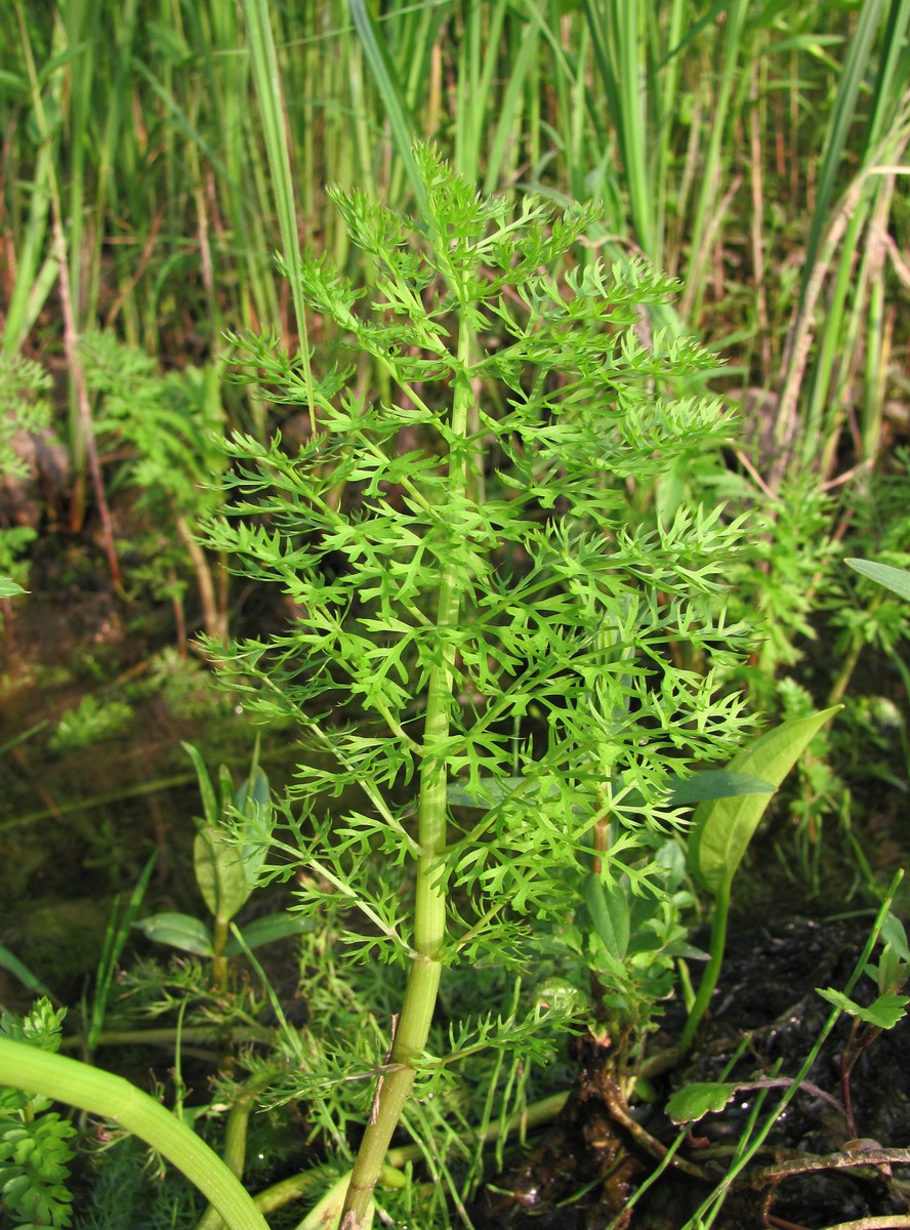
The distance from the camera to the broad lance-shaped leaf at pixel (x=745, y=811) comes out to 0.486 m.
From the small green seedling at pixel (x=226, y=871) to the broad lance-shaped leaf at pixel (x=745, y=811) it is 0.167 m.
